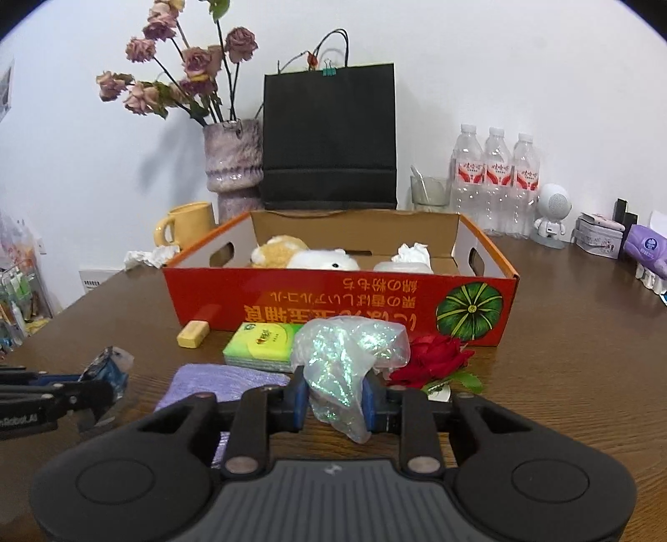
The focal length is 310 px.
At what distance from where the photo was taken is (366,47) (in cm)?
48.9

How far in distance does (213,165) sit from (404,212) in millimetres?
398

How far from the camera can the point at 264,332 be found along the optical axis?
26.0cm

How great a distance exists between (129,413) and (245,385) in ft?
0.348

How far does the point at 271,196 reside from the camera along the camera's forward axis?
1.880 ft

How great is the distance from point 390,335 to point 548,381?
18.2 cm

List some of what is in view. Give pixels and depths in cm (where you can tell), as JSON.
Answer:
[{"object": "shimmering clear plastic bag", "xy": [346, 355]}, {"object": "plush toy", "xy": [292, 252], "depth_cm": 33.6}, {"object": "red cardboard box", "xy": [334, 300], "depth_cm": 25.8}]

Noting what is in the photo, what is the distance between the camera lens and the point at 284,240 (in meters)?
0.373

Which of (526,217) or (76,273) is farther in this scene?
(76,273)

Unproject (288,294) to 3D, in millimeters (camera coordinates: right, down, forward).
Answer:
(-39, -5, 262)

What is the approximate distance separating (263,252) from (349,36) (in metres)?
0.539

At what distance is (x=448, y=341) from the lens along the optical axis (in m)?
0.198

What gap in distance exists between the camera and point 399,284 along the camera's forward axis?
0.242 meters

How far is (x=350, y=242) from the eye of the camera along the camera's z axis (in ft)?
1.523

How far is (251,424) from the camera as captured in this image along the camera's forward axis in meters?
0.072

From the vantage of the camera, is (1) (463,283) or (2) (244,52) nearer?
(1) (463,283)

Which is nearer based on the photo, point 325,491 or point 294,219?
point 325,491

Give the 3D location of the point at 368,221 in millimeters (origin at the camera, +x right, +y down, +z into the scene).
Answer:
(50, -116, 445)
